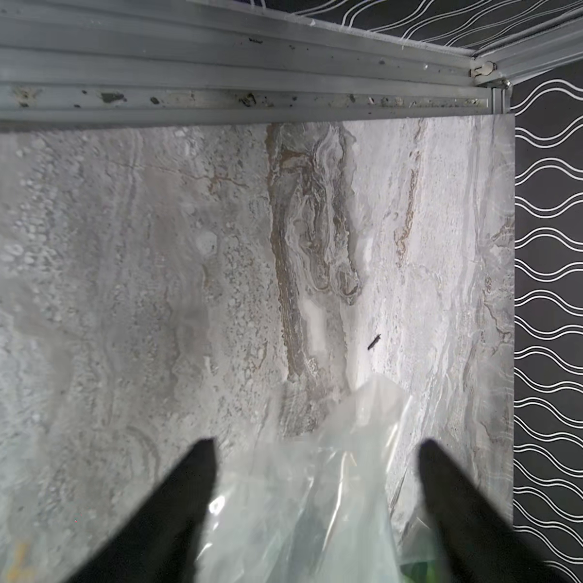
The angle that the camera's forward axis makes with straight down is 38°.
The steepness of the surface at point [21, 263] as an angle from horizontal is 0°.
